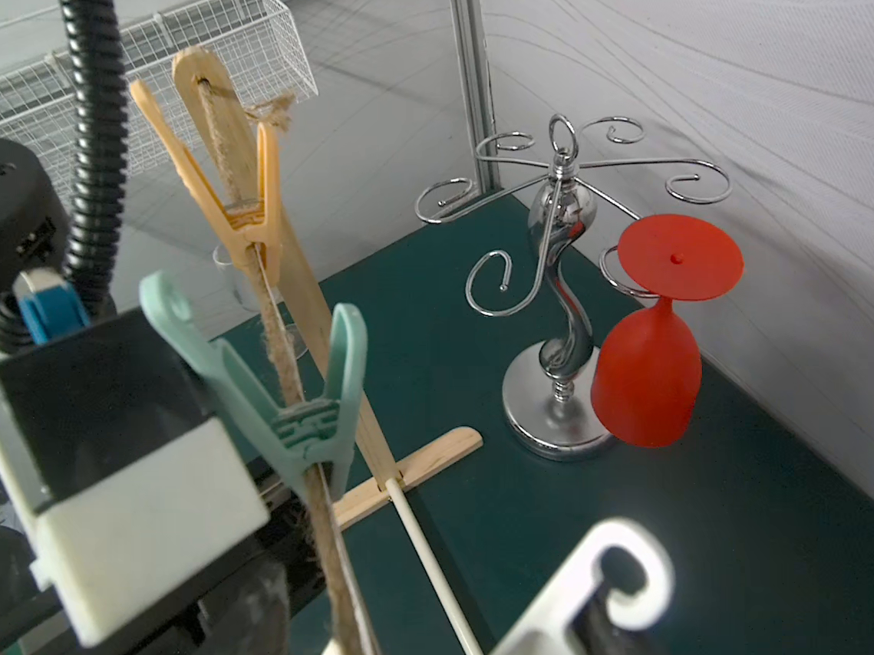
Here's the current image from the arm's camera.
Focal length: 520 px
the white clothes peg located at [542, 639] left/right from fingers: 1.7 cm right
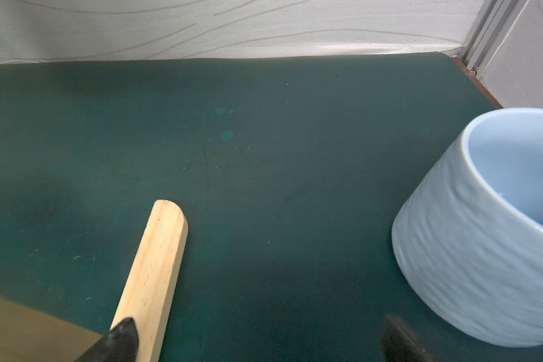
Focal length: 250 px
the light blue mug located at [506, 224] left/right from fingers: 10.9 cm right
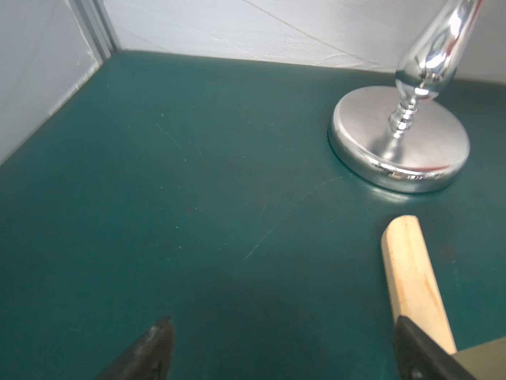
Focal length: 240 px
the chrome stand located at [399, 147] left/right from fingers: 11.5 cm right
